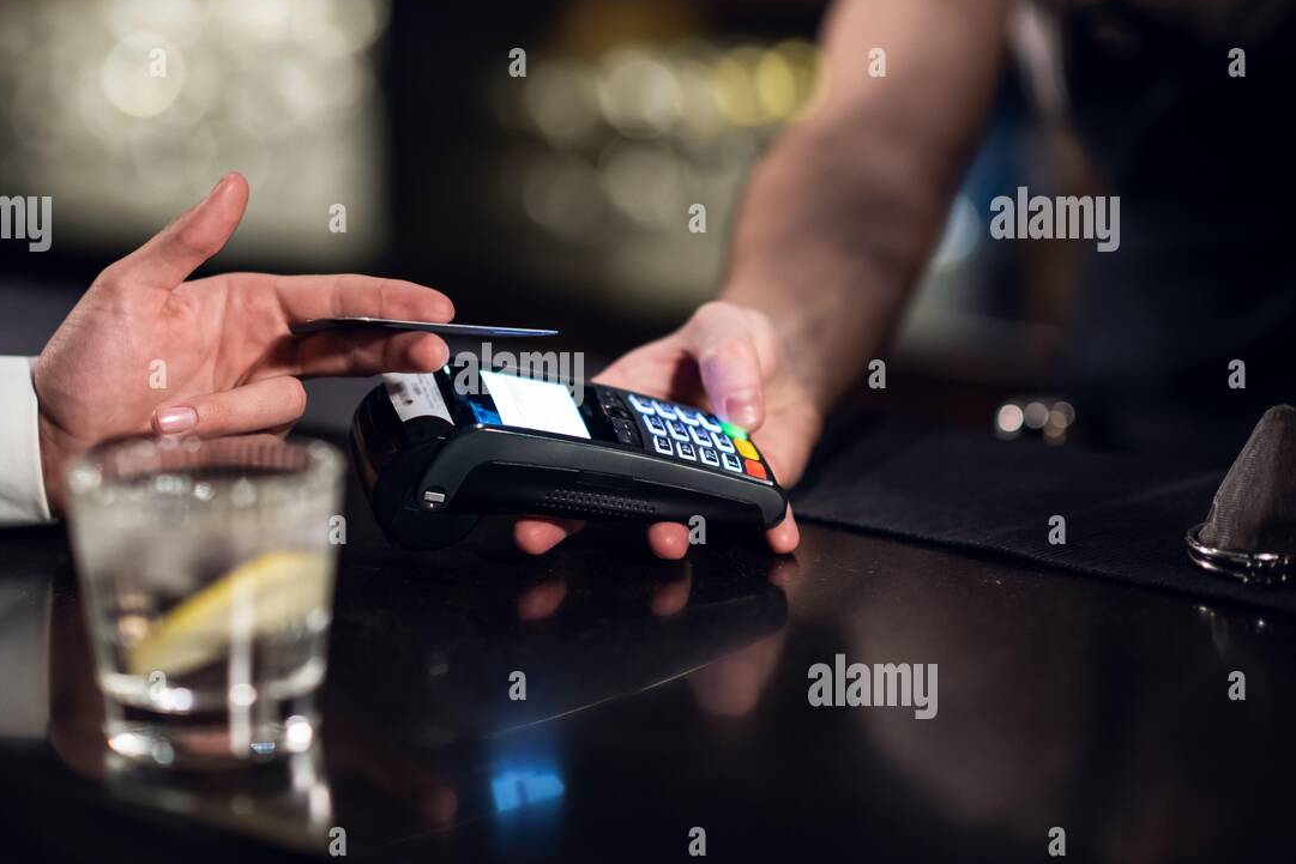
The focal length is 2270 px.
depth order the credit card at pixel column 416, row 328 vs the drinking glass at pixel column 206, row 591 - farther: the credit card
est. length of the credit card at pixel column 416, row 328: 9.0 cm
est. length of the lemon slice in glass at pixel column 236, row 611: 6.2 cm
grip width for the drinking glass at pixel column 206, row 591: 9.0 cm
